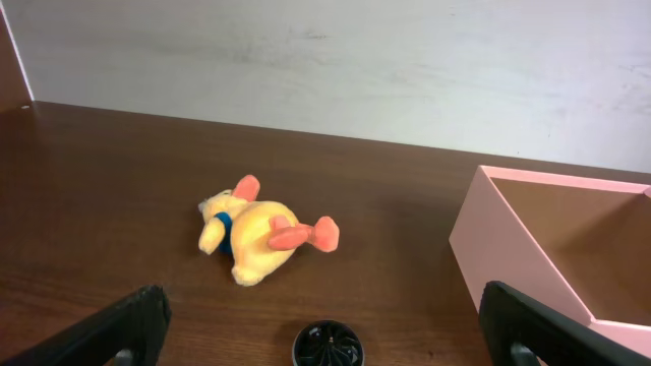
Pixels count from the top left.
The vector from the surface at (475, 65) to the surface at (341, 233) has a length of 38.1 cm.
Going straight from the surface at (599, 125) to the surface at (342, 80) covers 47.3 cm.
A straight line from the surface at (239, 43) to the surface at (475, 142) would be 45.9 cm long.
